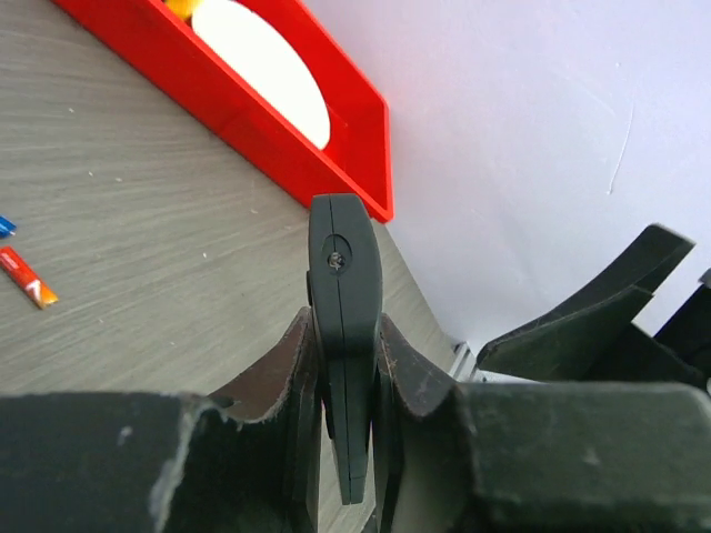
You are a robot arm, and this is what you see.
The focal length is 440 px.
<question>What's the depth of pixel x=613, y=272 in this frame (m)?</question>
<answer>0.225 m</answer>
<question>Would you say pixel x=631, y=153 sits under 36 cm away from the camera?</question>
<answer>no</answer>
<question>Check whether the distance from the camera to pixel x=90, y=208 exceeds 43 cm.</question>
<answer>no</answer>
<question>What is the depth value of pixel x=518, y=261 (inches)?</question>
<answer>27.6 in</answer>
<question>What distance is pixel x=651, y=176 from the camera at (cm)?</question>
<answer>59.1 cm</answer>
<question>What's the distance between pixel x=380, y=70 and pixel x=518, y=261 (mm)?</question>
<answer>383 mm</answer>
